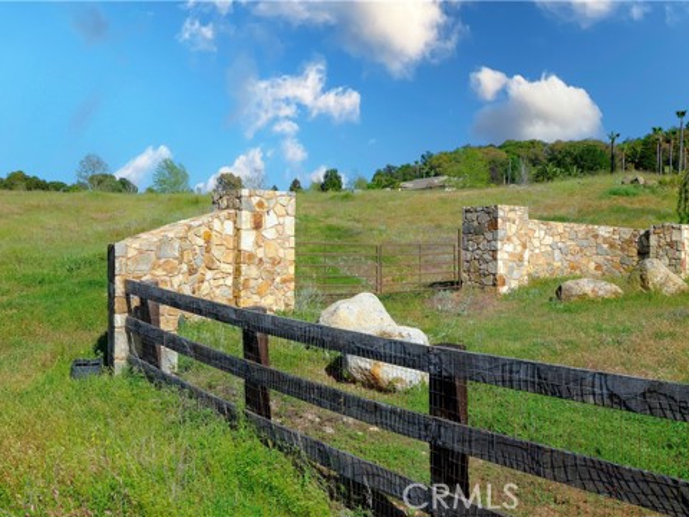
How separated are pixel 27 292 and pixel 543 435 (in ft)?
51.5

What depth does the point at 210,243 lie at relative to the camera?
36.6ft

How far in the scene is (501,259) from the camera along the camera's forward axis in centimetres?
1797

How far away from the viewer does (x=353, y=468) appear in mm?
4148

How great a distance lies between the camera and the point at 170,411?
593cm

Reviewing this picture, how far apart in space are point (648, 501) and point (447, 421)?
3.77 feet

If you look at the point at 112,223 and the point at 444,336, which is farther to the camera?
the point at 112,223

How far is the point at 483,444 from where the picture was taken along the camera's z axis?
11.1 feet

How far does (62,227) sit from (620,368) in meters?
31.8

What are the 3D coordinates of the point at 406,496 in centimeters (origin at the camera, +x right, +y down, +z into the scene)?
(41, 155, 376)

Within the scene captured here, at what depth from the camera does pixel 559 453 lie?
3.12 metres

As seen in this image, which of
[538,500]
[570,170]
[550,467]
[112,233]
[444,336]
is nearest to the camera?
[550,467]

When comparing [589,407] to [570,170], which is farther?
[570,170]

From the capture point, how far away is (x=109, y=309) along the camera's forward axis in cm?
828

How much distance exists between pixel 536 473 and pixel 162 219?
111 feet

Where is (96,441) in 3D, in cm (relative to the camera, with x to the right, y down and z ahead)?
(-208, 154, 486)

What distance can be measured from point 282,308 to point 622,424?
7543 mm

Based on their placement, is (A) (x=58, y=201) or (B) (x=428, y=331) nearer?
(B) (x=428, y=331)

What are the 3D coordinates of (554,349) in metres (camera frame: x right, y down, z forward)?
(3.63, 1.58, 9.98)

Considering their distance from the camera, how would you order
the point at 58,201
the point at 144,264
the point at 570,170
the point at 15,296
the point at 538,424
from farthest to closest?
the point at 570,170 > the point at 58,201 > the point at 15,296 > the point at 144,264 > the point at 538,424

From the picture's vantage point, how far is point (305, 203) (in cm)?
4528

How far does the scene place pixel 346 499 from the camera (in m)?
4.37

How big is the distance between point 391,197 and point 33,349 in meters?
40.3
